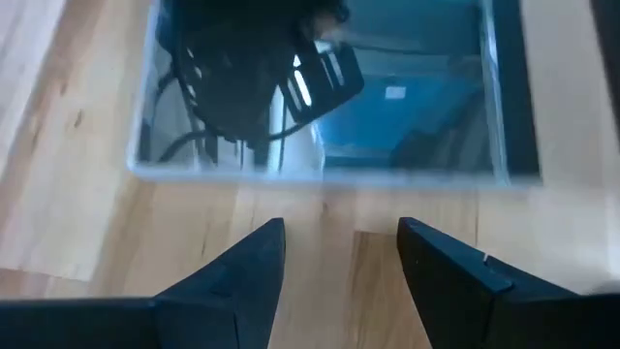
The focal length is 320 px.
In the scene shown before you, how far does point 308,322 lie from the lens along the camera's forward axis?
0.328 ft

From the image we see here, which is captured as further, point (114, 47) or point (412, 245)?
point (114, 47)

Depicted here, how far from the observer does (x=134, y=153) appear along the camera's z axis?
0.11m

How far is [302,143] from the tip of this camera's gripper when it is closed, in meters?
0.03

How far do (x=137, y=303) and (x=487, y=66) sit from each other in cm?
13.1

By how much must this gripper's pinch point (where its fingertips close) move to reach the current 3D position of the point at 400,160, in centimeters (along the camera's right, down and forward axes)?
(2.0, -2.4, 0.1)

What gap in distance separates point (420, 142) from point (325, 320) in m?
0.07

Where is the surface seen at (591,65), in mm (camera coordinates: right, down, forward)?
(106, -43, 120)

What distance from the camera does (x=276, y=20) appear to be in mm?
120

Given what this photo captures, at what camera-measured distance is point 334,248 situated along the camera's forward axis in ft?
0.34

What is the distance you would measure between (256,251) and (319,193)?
35 mm

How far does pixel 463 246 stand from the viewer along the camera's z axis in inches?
3.15

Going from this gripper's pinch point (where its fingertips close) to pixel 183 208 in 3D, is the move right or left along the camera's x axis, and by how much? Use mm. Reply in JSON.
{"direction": "left", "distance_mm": 54}

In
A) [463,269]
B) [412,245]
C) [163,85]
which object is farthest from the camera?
[163,85]

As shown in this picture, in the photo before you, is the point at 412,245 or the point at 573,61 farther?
the point at 573,61

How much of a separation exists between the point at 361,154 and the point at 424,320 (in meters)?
0.06

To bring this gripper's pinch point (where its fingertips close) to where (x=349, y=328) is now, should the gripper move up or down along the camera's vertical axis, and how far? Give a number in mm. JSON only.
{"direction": "down", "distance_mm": 30}

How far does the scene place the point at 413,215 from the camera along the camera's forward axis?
107 millimetres

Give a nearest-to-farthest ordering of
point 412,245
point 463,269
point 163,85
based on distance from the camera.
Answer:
point 463,269 < point 412,245 < point 163,85

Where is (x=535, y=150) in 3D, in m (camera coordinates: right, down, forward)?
(0.079, -0.009, 0.111)

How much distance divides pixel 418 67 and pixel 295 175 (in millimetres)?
62

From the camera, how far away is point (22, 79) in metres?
0.12

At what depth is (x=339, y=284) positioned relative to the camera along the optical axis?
0.10 m

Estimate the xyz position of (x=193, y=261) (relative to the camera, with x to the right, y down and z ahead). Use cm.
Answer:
(-3.9, 2.8, 10.2)

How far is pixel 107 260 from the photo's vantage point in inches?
4.03

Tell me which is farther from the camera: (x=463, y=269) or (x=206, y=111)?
(x=206, y=111)

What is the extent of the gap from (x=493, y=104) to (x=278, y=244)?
92mm
